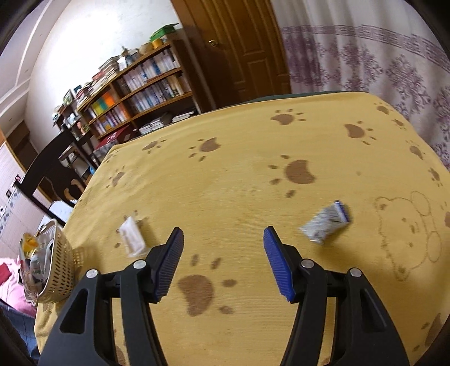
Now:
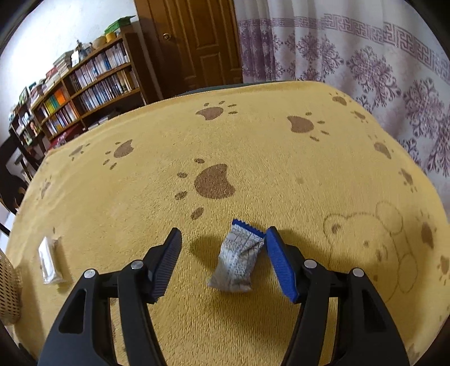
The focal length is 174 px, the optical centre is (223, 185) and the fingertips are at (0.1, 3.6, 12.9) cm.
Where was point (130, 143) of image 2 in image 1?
[215, 140]
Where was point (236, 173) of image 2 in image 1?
[314, 166]
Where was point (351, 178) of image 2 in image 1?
[393, 173]
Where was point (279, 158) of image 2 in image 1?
[342, 156]
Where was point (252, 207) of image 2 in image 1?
[329, 190]
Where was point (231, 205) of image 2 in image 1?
[314, 188]
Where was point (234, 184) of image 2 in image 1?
[314, 174]
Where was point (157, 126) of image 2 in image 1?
[238, 128]
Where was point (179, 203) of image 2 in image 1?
[274, 186]
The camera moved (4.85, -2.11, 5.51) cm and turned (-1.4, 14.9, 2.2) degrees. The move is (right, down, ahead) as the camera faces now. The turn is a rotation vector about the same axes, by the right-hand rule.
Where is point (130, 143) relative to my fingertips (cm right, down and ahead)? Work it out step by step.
Match in image 1: (215, 140)
Lens distortion: too large to triangulate
Depth by eye ~ 24.2 cm
Right of the camera ~ -14.8 cm
Down from the camera ~ -6.7 cm
From the fingertips = (right, down, depth) - fingertips = (-14.8, -6.7, 24.2) - (0.1, 3.6, 12.9) = (-14.9, -10.3, 11.3) cm
If I closed now, would that point be between the fingertips? no
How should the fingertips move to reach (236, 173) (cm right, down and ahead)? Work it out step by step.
Match in image 1: (314, 166)
Lens distortion: too large to triangulate
Depth by eye ~ 16.9 cm
Right of the camera = (x - centre x) * depth / focal length = (236 - 223) * 16.9 / 174 = 1.3 cm
Down from the camera = (y - centre y) * depth / focal length = (173 - 185) * 16.9 / 174 = -1.2 cm
From the fingertips = (right, down, depth) - fingertips = (1.3, -1.2, 16.9) - (0.1, 3.6, 12.9) = (1.2, -4.8, 4.0) cm
If I closed now, would that point be between the fingertips? no
